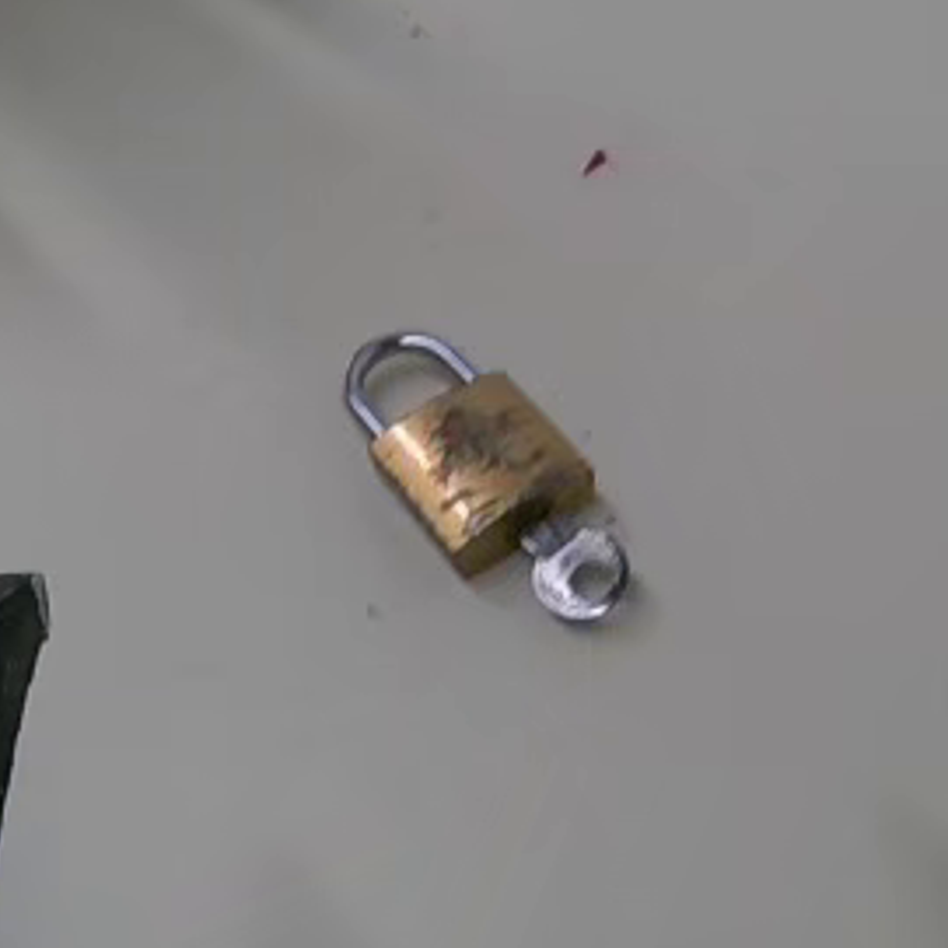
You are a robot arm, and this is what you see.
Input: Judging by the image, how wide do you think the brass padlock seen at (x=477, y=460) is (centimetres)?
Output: 2.1 centimetres
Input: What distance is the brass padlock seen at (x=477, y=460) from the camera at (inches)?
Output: 7.0 inches
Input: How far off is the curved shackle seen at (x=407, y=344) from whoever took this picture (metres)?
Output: 0.200 metres
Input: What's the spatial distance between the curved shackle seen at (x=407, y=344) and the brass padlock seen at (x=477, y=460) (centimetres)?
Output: 2.9 centimetres
